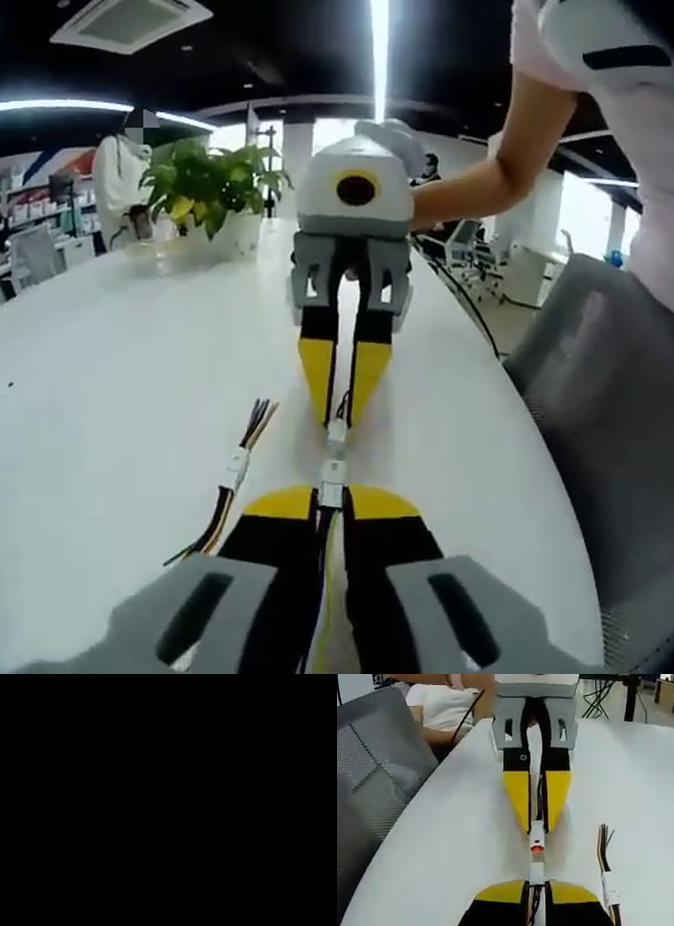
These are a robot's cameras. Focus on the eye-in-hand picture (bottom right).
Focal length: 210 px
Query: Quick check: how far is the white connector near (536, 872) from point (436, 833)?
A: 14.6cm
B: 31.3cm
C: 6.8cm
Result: A
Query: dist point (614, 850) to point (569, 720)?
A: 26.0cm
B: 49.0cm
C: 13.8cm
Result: C
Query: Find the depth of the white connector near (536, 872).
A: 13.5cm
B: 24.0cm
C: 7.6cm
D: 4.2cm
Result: A
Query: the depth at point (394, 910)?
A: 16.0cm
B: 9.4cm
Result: A
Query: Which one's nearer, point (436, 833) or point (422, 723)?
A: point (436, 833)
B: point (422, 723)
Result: A
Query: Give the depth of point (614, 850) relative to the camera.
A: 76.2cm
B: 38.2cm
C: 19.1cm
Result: C
